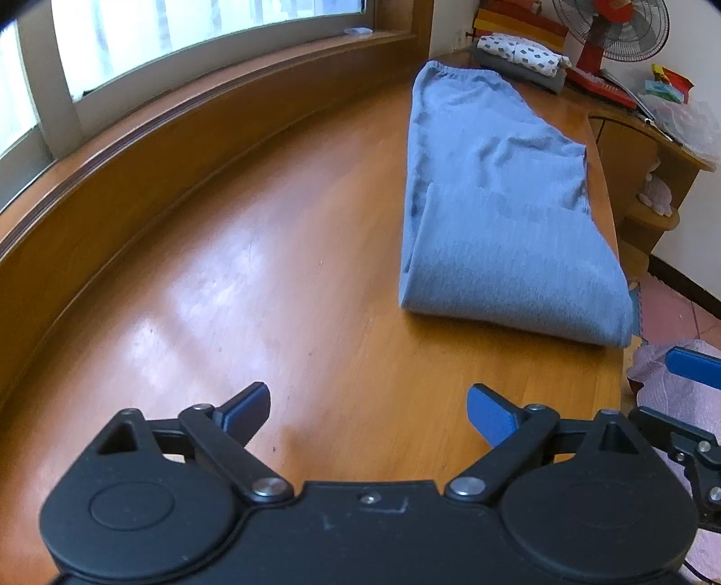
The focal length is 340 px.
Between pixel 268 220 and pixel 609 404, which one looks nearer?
pixel 609 404

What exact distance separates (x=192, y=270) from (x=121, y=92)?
23.0cm

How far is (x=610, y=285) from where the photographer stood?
0.18 metres

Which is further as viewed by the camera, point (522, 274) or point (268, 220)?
point (268, 220)

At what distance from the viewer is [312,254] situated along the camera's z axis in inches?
10.06

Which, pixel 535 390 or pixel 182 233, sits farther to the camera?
pixel 182 233

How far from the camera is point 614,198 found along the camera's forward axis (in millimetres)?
979

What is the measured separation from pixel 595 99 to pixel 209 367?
3.989 ft

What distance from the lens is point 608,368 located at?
19.2cm

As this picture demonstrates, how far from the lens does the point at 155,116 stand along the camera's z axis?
0.730ft

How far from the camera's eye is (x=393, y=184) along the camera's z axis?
31.7 cm

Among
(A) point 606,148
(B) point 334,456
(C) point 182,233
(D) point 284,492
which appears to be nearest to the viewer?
(D) point 284,492

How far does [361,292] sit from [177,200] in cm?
22.1

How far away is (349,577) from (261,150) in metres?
0.42

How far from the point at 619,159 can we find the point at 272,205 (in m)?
1.15

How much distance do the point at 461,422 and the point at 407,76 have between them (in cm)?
68.6

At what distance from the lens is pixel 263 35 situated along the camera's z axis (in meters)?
0.36

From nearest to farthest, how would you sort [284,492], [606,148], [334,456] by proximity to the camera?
[284,492] < [334,456] < [606,148]

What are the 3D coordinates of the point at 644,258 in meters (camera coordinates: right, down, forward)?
(1.405, -0.225, 1.259)

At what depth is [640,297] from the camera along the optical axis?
4.104ft

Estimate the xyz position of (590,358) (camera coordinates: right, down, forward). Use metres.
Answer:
(0.158, 0.040, 0.198)

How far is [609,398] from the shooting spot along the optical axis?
7.03 inches

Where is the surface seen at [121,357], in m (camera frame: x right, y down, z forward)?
(-0.179, 0.040, 0.196)
